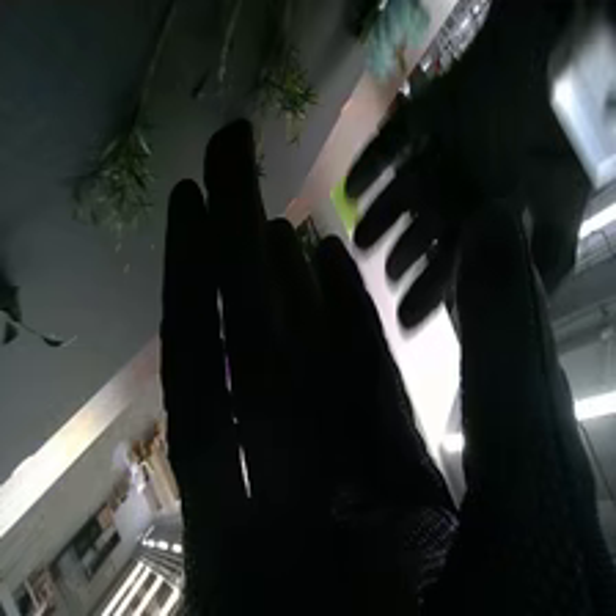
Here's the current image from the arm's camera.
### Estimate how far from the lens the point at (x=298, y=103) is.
17.0 centimetres

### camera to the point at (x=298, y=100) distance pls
16.8 centimetres

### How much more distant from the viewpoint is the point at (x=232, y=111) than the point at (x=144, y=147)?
3.8 centimetres

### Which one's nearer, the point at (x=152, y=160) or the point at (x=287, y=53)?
the point at (x=152, y=160)

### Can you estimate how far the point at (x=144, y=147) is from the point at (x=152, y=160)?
1.3 centimetres

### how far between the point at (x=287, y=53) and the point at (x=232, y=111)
3.3 centimetres

